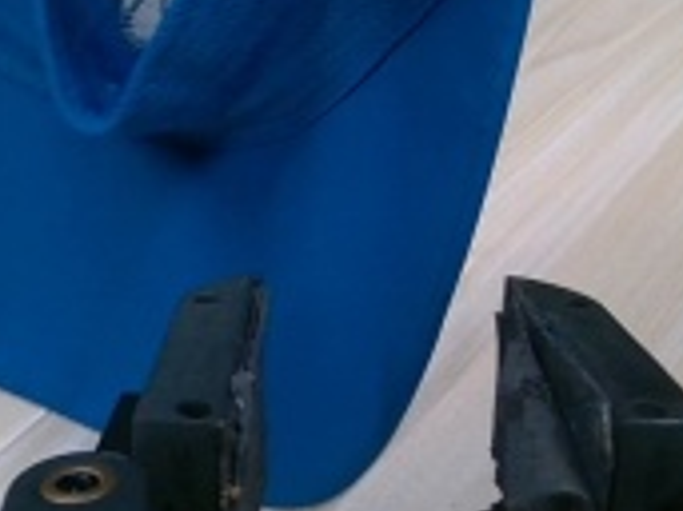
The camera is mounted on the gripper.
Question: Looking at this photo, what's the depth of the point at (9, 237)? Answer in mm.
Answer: 176

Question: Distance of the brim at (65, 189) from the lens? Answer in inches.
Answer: 6.7

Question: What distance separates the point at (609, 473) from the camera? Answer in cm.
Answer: 7.6

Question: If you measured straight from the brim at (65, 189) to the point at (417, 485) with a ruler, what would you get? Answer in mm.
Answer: 141

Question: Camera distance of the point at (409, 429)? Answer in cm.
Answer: 27.0

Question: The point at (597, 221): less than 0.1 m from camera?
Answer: No

